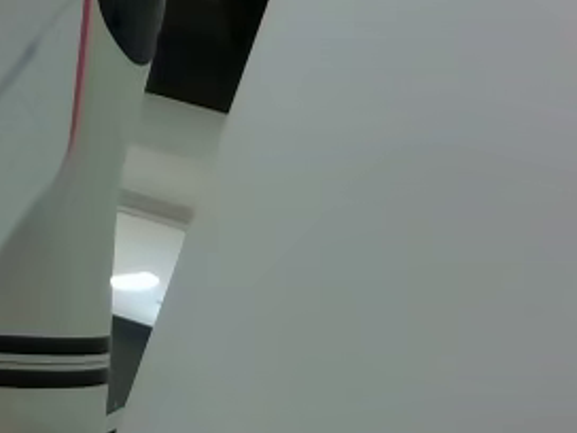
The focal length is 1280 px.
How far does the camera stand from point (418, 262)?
0.83 metres

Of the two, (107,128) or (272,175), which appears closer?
(107,128)

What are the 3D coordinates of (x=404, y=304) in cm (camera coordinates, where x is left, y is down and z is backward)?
(-7.3, 5.6, -81.9)

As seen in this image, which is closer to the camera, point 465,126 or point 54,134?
point 54,134

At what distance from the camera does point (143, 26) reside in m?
0.51

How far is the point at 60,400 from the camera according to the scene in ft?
1.59

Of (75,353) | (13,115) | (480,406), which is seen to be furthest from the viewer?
(480,406)

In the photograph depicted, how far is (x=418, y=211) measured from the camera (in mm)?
835

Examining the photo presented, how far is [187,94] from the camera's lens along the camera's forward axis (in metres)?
3.04

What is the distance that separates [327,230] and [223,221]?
0.07 metres

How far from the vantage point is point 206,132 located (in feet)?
9.90

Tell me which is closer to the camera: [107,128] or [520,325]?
[107,128]

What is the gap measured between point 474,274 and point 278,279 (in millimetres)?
125

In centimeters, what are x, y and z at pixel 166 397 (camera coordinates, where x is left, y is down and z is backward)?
(8.0, 11.9, -83.1)

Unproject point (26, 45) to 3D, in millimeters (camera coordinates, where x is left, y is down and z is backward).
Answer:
(72, -47, -357)

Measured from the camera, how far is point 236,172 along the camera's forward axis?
866 millimetres

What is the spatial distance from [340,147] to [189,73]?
221.6 cm

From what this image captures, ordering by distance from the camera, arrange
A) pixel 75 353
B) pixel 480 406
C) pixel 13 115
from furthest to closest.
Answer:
pixel 480 406 > pixel 75 353 > pixel 13 115

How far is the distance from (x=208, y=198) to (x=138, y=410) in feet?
0.49

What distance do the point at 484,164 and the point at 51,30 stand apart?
1.638 feet

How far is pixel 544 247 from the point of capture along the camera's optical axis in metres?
0.81

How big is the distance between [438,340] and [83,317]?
0.37 meters

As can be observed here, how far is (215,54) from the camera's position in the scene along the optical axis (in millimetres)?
3032
